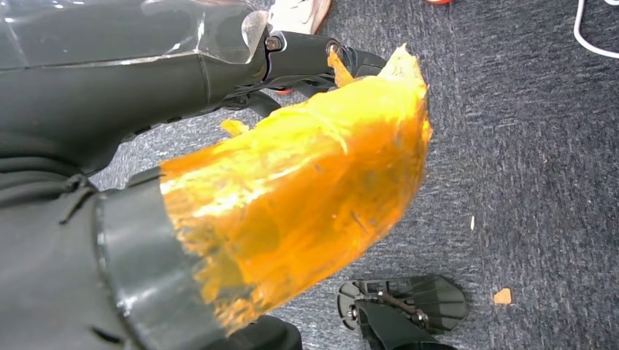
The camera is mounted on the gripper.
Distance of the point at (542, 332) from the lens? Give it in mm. around 549 mm
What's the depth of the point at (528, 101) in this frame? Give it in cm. around 60.6 cm
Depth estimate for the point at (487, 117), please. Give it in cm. around 63.5 cm
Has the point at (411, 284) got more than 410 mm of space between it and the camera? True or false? true
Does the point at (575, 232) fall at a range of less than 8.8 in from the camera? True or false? false
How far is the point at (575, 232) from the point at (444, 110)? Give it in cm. around 32.5 cm
